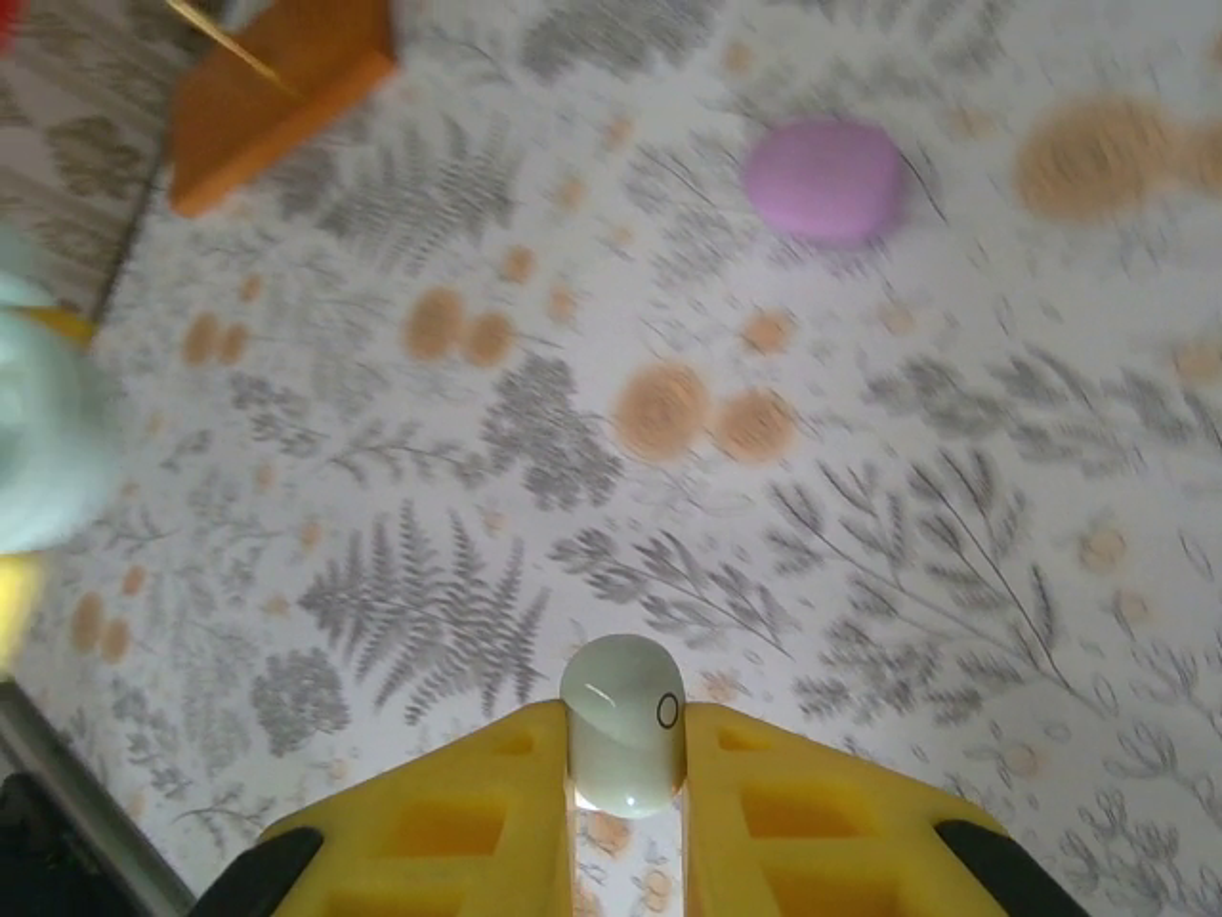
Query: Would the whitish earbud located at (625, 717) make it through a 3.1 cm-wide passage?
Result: yes
